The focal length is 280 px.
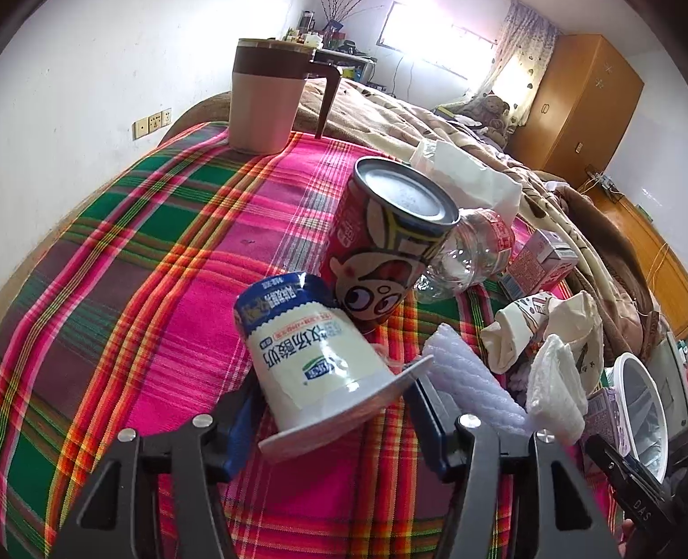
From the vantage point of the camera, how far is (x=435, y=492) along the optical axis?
0.102 metres

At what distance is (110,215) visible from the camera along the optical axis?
0.503 feet

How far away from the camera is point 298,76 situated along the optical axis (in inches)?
8.78

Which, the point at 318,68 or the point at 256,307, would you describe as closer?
the point at 256,307

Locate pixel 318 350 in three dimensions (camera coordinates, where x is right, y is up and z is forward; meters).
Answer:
(-0.008, -0.023, 0.088)

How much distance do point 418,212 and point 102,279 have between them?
18.0 centimetres

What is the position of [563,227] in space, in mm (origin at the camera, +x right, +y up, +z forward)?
(663, 170, 628)

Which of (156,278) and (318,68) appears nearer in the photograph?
(156,278)

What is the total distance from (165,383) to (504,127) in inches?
109.73

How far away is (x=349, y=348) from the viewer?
92 millimetres

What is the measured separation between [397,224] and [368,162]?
3.8 centimetres

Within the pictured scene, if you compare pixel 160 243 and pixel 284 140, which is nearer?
pixel 160 243

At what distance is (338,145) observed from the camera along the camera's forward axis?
0.335 meters

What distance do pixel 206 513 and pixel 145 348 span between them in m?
0.100

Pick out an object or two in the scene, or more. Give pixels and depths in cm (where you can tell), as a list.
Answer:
- red can (384, 247): 10.5 cm
- mug (262, 104): 23.3 cm
- window (432, 37)
- yogurt cup (312, 354): 8.7 cm
- bin (643, 417)

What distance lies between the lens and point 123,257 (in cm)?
13.6

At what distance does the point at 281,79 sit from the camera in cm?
21.7

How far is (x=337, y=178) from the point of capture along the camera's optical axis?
0.272 meters
